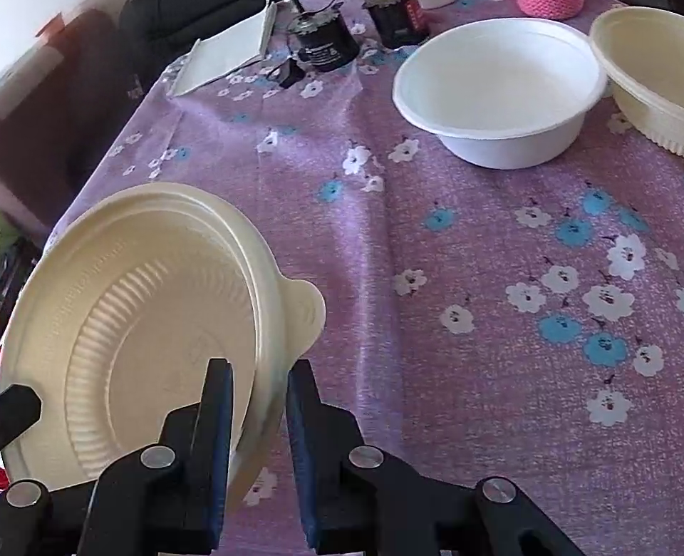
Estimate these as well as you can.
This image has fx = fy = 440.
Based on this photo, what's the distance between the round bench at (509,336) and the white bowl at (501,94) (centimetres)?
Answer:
19.0 centimetres
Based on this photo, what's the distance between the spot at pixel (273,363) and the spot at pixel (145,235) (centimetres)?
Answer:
9.6 centimetres
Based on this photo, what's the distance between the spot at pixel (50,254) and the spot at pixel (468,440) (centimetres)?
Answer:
21.3 centimetres
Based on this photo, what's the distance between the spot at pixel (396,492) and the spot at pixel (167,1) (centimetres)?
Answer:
176.6 centimetres
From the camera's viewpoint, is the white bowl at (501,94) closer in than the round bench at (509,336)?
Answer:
nope
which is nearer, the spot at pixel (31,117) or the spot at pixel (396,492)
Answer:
the spot at pixel (396,492)
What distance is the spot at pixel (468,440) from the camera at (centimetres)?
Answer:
19.3 centimetres
